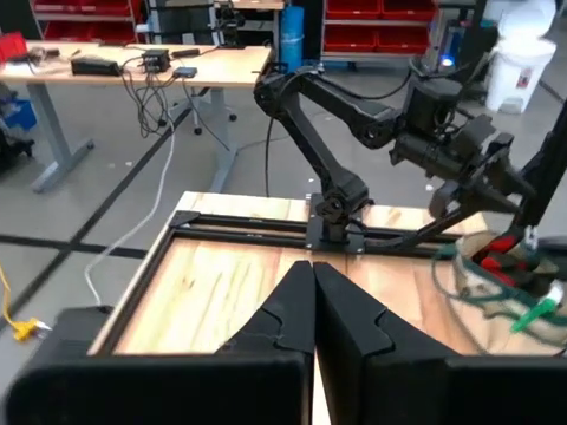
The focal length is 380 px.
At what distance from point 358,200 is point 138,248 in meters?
1.674

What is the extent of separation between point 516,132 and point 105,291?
10.968ft

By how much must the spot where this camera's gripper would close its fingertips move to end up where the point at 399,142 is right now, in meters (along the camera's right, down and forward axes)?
(0.176, -0.132, 0.502)

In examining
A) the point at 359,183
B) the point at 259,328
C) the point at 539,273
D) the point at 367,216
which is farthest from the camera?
the point at 367,216

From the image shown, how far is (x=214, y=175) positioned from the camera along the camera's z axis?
274.1cm

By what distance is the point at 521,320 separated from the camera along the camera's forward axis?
0.556 m

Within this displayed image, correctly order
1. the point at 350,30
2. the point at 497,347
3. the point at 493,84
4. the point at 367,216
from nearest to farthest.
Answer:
the point at 497,347, the point at 367,216, the point at 493,84, the point at 350,30

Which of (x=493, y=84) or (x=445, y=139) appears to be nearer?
(x=445, y=139)

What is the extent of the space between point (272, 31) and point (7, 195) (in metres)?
2.895

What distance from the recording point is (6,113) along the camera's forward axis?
3.098 meters

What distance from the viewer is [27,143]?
2.926 meters

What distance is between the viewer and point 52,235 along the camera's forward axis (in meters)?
2.210

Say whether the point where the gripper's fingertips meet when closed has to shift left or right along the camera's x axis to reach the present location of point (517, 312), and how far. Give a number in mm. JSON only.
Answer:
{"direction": "right", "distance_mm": 338}

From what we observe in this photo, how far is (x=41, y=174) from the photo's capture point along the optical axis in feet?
8.784

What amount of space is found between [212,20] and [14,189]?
1900mm

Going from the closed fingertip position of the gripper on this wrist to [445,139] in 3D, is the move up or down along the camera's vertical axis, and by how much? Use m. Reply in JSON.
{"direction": "up", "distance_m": 0.130}

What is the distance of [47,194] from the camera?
8.375ft

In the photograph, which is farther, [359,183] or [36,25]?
[36,25]

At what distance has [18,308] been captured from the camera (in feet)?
5.817

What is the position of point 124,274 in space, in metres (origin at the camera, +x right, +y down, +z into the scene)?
(-0.822, 0.321, 1.957)

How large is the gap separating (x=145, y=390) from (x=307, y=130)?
76.4cm

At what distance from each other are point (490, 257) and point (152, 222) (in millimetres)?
2049

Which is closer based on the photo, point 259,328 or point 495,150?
point 259,328

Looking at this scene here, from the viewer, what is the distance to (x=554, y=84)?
3898mm

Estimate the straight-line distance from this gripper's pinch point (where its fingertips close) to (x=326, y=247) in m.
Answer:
0.727

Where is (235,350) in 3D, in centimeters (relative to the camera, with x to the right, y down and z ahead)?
(-0.8, 2.2, 6.0)

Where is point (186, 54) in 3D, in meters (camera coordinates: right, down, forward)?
(-0.602, -0.972, 2.347)
